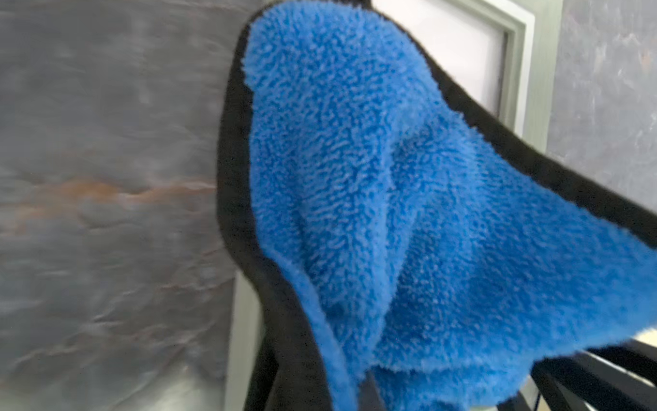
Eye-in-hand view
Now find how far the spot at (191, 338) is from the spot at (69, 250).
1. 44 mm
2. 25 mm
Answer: 1. 44 mm
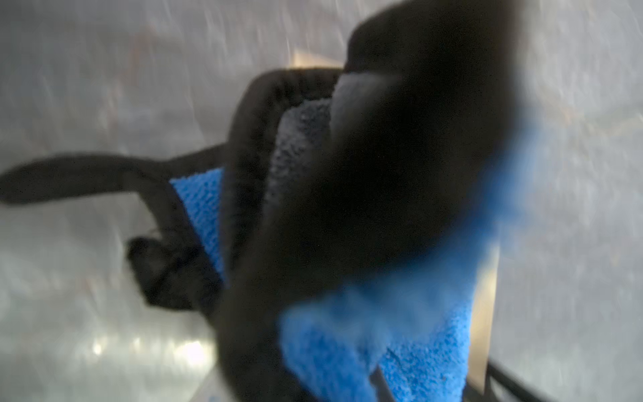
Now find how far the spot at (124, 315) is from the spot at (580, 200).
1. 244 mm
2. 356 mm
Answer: 2. 356 mm
